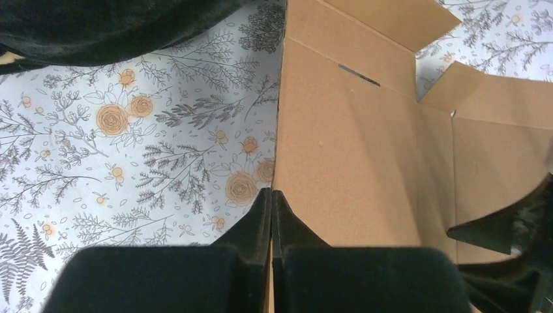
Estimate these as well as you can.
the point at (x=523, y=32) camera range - 345 mm
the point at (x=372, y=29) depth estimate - 312 mm
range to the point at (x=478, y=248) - 306 mm
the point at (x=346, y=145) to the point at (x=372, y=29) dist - 149 mm
